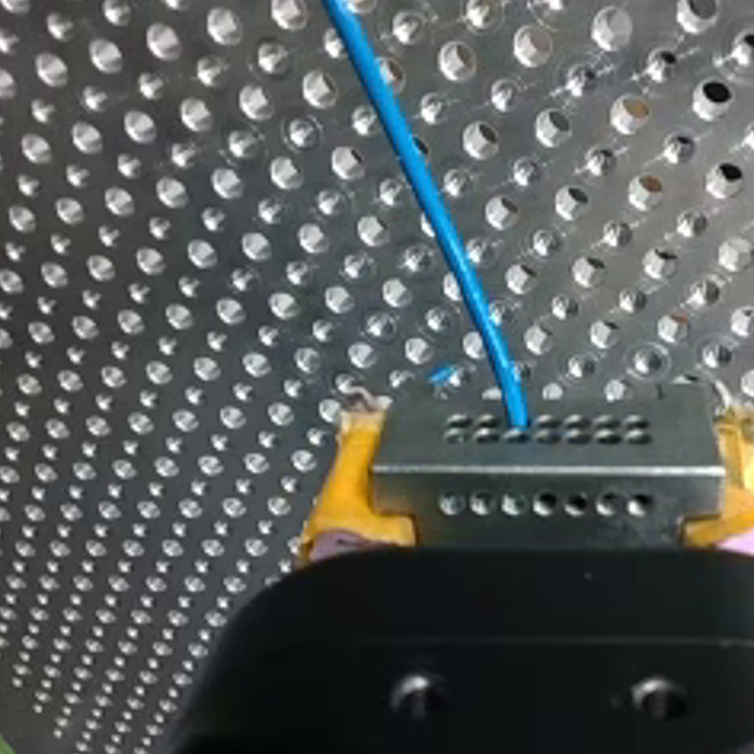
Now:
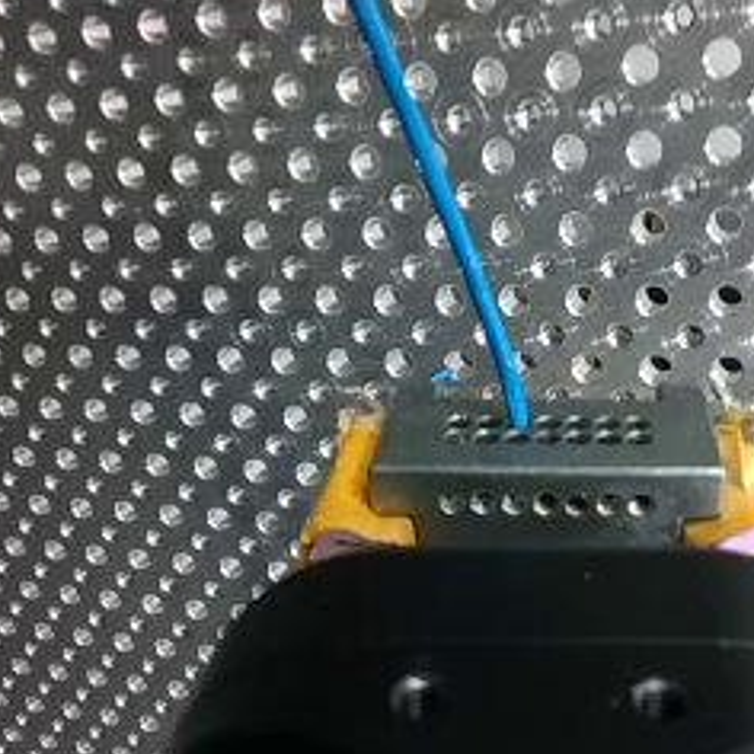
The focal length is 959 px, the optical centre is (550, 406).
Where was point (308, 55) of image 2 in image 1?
out of view
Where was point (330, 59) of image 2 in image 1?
out of view
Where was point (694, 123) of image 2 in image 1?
out of view
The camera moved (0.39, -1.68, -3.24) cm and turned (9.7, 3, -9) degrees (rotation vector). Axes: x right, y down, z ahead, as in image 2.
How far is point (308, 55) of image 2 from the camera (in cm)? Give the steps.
Match in image 1: out of view, so can't triangulate
Estimated depth: about 26.7 cm
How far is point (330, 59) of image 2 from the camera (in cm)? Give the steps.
Match in image 1: out of view, so can't triangulate
Estimated depth: about 26.5 cm
